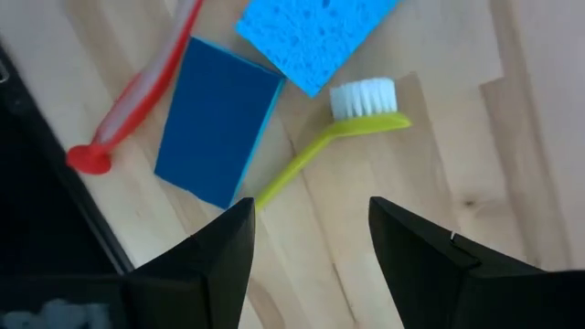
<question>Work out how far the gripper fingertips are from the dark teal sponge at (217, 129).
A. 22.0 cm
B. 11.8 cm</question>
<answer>B</answer>
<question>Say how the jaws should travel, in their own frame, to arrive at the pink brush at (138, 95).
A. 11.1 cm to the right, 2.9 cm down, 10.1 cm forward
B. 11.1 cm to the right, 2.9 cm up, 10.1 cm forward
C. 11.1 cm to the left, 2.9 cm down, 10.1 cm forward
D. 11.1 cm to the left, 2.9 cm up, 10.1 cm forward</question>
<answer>D</answer>
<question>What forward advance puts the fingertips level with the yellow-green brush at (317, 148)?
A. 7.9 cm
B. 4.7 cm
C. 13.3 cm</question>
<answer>A</answer>
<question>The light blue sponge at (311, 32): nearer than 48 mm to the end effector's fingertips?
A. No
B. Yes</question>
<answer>A</answer>
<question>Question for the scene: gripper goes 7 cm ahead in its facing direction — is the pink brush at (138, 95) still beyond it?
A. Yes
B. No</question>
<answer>A</answer>
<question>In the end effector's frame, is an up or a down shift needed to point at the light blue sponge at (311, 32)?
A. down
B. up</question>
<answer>B</answer>
